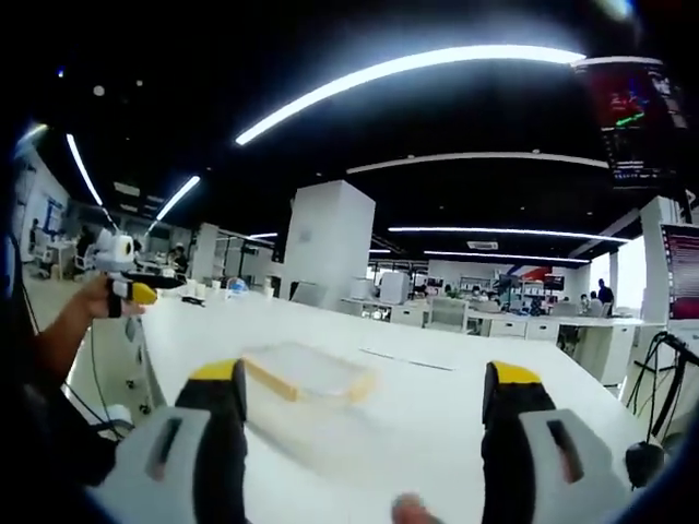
Q: How far is the lid at (309, 373) from where the picture was taken?
A: 0.28 m.
Q: Does the camera see the spot at (534, 211) at a greater distance than the spot at (330, 123)? (yes/no)
A: Yes.
Q: More than 3.4 m between the camera and the spot at (240, 298)? (yes/no)
A: No.
Q: How much more remote from the camera is the spot at (417, 133) than the spot at (271, 311)?
A: 1.22 m.
